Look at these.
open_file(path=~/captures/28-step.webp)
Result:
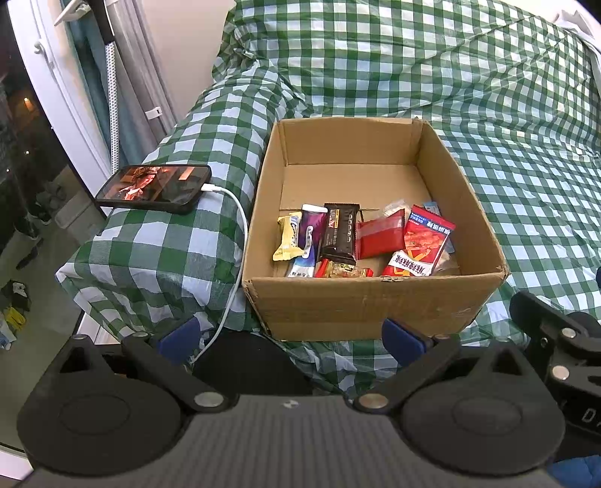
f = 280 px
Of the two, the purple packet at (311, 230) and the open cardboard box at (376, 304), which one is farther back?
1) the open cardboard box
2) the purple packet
2
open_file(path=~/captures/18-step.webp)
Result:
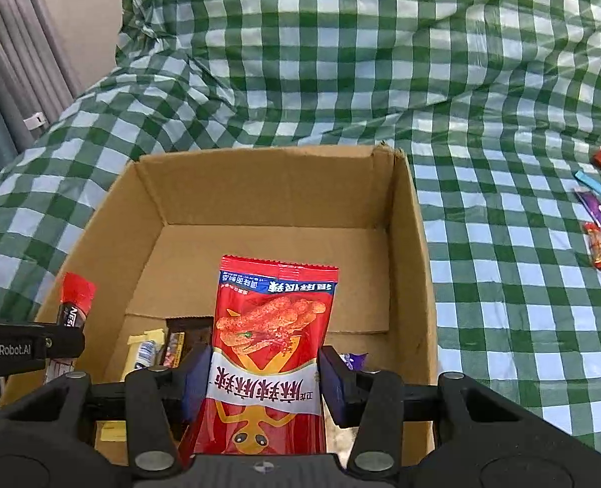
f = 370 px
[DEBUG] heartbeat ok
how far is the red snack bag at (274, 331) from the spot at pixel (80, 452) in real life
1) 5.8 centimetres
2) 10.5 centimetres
2
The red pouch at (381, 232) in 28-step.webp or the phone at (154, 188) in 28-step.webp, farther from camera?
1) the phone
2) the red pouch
2
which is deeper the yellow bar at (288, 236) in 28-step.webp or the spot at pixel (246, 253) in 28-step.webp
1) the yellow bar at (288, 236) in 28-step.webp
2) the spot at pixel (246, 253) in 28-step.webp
1
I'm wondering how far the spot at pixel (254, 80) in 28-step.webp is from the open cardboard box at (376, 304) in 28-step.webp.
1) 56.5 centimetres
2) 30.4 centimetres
1
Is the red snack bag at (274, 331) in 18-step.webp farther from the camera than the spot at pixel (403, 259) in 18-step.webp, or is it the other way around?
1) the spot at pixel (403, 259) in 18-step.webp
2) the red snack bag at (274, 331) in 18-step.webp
1
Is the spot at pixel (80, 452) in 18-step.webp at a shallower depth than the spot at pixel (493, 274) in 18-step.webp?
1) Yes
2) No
1
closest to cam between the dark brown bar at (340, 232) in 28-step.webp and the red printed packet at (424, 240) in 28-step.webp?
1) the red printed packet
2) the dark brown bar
1
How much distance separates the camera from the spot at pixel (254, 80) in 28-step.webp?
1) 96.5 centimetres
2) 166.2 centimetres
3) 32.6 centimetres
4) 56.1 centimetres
4
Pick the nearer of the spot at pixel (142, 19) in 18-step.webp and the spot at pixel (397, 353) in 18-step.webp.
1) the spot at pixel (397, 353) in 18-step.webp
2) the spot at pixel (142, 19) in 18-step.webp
1
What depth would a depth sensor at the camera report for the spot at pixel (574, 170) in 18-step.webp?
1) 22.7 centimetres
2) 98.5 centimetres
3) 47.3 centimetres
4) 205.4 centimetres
3
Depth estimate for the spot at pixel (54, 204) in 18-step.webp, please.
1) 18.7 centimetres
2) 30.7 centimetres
2
